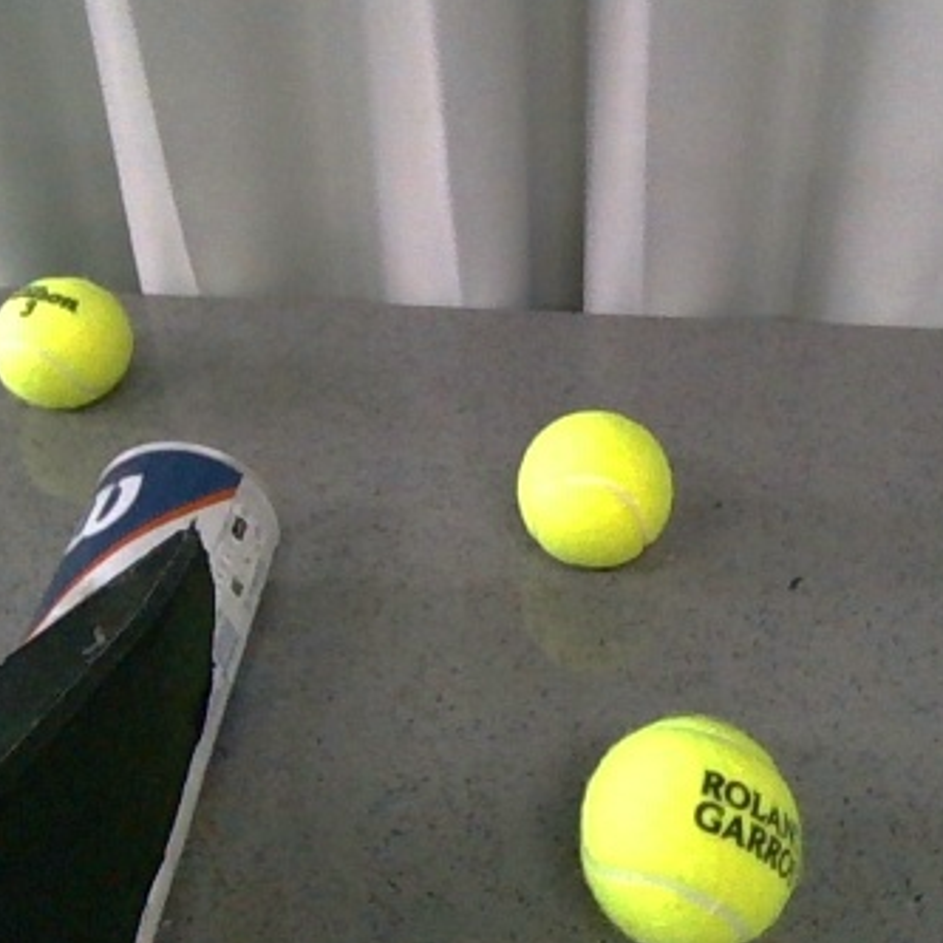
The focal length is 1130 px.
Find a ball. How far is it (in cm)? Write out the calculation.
Pixel: (689, 819)
Edges: (590, 887), (788, 788)
Size in the image = √((788 − 590)² + (887 − 788)²) = 221 px
Real size ≈ 6.6 cm
Distance = focal length × real size ÷ size in the image = 1130 × 6.6 ÷ 221 = 33.7 cm
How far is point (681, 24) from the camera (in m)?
0.598
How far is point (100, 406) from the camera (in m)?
0.610
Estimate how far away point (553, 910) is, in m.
0.361
